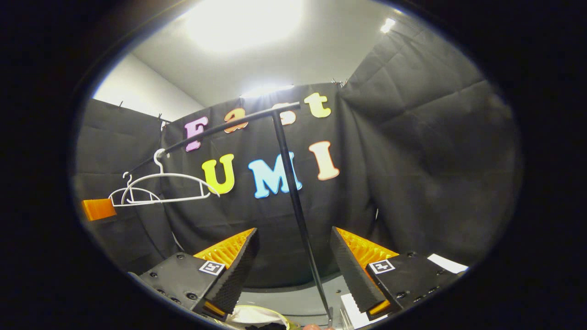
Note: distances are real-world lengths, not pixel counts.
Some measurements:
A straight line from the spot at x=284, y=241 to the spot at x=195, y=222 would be 72 cm long.
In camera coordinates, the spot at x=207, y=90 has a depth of 208 cm.
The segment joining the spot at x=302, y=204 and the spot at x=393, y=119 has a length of 80 cm.
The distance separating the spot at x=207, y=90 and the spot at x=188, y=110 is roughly 64 cm.
